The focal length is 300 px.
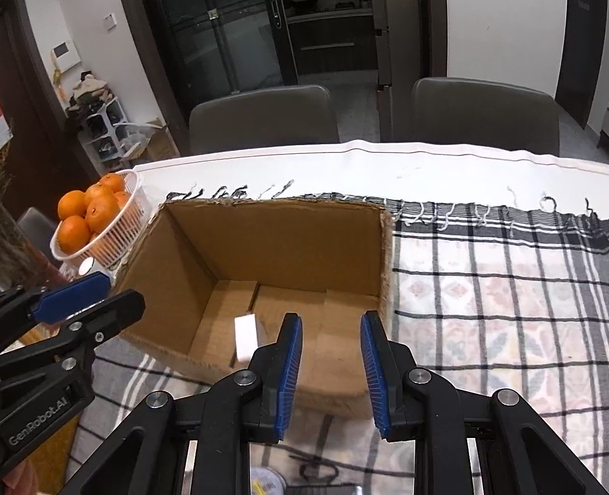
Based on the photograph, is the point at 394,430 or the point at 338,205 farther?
the point at 338,205

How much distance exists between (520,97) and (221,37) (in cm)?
140.6

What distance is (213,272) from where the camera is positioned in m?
0.383

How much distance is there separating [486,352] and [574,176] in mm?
450

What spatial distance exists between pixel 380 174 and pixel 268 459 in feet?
1.486

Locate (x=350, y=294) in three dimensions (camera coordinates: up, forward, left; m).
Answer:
(-0.054, 0.332, -0.053)

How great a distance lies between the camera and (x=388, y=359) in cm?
8.6

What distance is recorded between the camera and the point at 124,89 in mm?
1395

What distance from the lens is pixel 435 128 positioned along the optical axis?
1.772ft

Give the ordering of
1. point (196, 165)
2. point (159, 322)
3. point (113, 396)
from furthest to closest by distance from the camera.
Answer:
1. point (196, 165)
2. point (113, 396)
3. point (159, 322)

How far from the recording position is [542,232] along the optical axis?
0.336 metres

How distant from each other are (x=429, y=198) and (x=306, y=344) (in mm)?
288

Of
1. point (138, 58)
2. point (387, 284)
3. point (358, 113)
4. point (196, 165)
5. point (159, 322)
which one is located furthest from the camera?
point (358, 113)

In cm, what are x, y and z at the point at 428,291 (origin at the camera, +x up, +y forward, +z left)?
(-5.3, 32.8, -14.6)

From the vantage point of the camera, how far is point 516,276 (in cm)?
30.8

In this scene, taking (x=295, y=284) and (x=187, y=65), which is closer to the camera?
(x=295, y=284)

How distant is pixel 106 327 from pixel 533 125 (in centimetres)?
75.2

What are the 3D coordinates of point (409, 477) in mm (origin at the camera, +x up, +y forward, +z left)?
(-218, 203, -93)

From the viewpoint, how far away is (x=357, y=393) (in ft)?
0.466

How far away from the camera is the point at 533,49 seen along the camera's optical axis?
0.781 meters

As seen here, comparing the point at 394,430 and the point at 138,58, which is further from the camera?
the point at 138,58

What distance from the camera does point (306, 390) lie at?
14.8cm

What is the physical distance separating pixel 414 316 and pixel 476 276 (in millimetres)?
101
